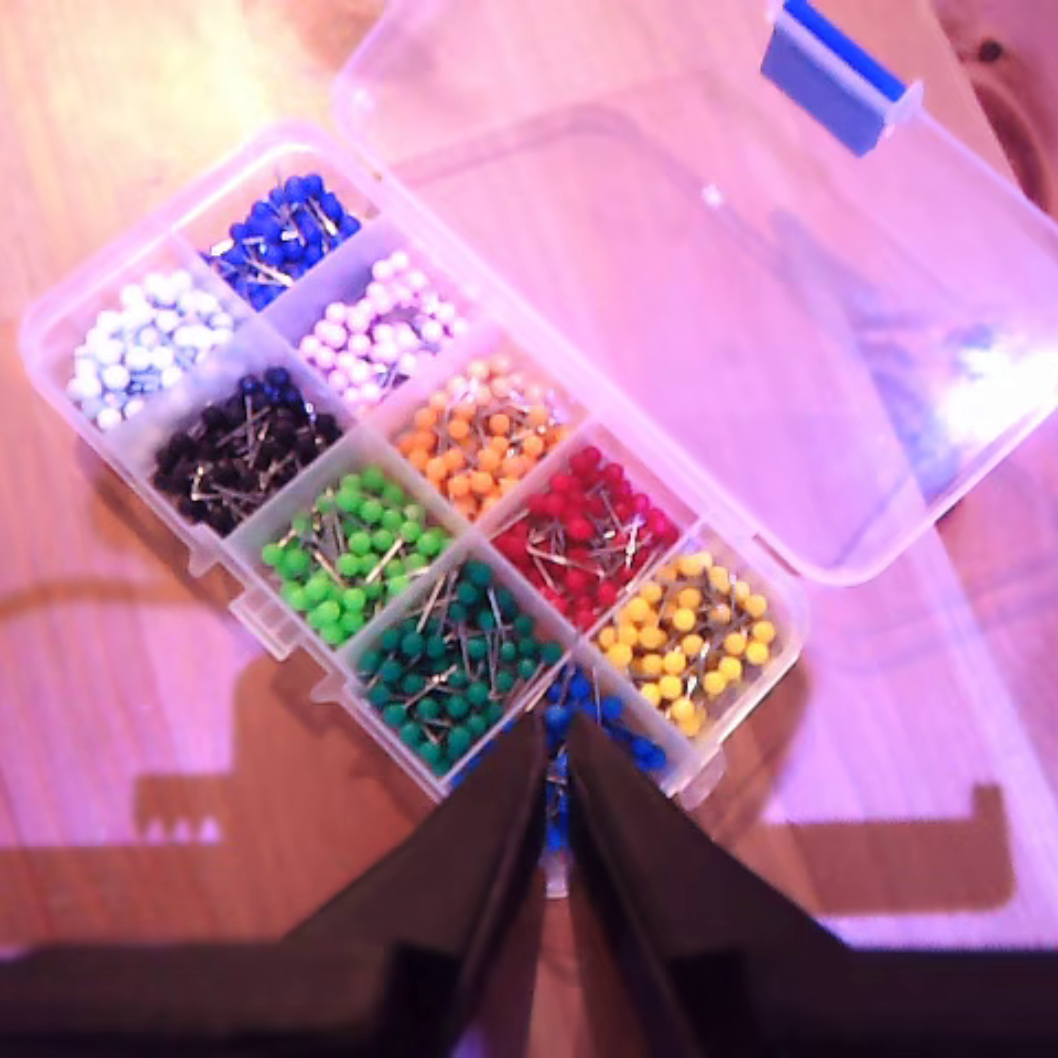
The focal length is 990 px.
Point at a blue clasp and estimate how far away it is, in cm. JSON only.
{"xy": [834, 67], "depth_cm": 16.2}
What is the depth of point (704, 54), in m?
0.204
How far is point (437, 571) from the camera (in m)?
0.162
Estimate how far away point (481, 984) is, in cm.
8.1
